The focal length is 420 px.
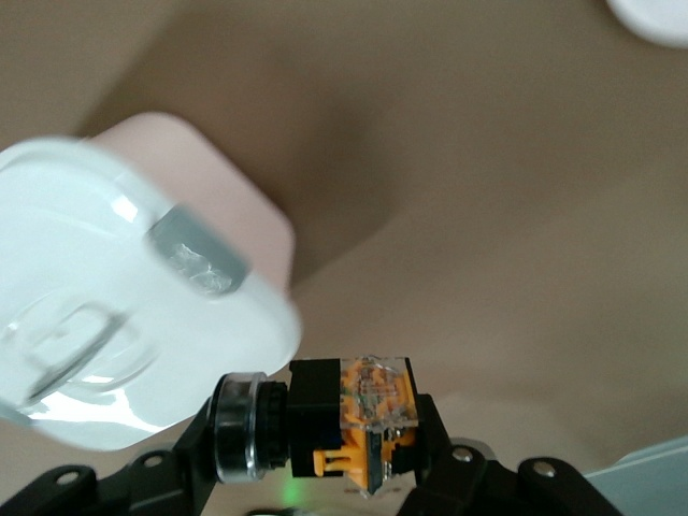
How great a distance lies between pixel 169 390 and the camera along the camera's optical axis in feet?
1.17

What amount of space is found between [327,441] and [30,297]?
28.7 centimetres

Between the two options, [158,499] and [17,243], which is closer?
[158,499]

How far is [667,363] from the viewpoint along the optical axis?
52.9 centimetres

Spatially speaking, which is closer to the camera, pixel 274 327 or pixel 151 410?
pixel 274 327

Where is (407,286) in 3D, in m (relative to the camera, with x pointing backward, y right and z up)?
(-0.478, 0.070, -0.031)

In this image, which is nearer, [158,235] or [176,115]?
[158,235]

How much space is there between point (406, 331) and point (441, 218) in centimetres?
17.0

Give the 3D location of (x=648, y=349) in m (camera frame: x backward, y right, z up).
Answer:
(-0.515, 0.378, -0.113)

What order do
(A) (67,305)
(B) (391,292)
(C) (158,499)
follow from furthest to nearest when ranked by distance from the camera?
(B) (391,292) > (A) (67,305) > (C) (158,499)

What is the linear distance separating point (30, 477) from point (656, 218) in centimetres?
120.1

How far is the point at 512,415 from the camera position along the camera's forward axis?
24.35 inches

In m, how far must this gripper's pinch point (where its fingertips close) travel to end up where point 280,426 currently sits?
0.04

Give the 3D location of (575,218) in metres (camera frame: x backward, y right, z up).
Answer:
(-0.408, 0.226, 0.040)

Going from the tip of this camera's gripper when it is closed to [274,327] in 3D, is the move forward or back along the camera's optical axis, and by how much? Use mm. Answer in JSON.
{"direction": "forward", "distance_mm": 140}

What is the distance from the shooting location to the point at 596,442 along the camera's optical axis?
2.127ft

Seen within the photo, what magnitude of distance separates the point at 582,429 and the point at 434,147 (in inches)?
20.63

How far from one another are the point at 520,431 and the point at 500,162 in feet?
1.52

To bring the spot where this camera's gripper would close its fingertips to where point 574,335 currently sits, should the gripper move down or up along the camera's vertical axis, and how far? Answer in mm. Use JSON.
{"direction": "down", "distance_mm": 34}

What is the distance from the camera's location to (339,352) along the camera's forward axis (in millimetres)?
555

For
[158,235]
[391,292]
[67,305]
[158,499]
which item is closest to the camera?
[158,499]

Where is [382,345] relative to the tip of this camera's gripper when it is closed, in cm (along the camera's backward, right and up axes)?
(-38.0, 5.7, -5.2)

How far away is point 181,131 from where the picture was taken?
353 millimetres

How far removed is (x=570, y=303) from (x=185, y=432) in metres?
0.47

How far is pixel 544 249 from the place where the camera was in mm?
434

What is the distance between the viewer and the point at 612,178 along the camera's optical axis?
0.38m

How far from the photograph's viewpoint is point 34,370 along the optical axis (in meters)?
0.35
